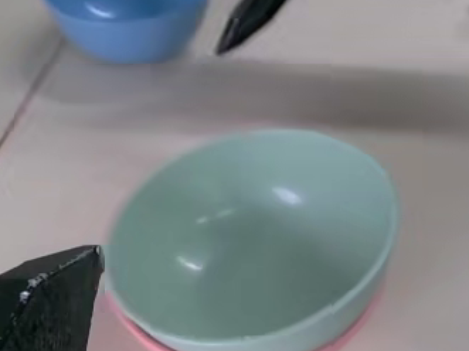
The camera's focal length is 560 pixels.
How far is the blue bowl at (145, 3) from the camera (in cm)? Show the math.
Real size: about 11.5 cm
Endpoints: (47, 3), (206, 3)
Size in the image = 206 - 47 = 159 px
Distance from the camera = focal length * real size / size in the image = 560 * 11.5 / 159 = 40.5 cm
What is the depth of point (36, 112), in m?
0.386
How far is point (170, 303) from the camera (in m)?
0.270
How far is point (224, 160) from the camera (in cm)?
29.7
